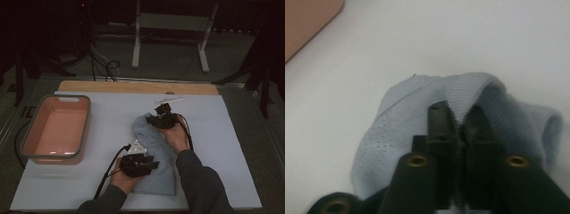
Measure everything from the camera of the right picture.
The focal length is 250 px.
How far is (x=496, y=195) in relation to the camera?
0.07 metres

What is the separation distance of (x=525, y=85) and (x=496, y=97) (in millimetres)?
101

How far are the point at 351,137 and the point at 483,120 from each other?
0.491 ft

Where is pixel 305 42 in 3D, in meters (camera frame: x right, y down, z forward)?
(-0.139, -0.074, 0.281)

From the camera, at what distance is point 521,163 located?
7.3cm

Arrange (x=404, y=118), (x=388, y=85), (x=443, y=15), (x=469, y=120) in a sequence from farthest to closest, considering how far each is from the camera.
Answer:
1. (x=443, y=15)
2. (x=388, y=85)
3. (x=404, y=118)
4. (x=469, y=120)

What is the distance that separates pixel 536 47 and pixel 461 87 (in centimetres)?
14.0

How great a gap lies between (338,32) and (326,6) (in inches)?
1.22

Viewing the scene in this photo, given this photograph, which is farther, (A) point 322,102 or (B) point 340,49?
(B) point 340,49

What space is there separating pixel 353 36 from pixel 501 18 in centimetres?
15.7

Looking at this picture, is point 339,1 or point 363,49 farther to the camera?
point 339,1

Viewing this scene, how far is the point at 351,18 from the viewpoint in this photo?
11.36 inches

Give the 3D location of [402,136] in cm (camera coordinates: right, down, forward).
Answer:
(-1.2, 1.4, 11.7)

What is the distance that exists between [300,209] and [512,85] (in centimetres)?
19.4

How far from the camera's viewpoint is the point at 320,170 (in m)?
0.20

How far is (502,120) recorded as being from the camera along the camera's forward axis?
11.0 centimetres

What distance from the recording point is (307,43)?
11.20 inches

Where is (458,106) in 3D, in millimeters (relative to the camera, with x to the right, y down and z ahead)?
(12, 0, 96)

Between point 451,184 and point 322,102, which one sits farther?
point 322,102

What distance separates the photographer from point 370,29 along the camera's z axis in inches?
10.68

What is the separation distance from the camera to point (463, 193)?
8.3cm

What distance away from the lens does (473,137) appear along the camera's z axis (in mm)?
78

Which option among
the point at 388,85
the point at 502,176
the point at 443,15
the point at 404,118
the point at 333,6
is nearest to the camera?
the point at 502,176
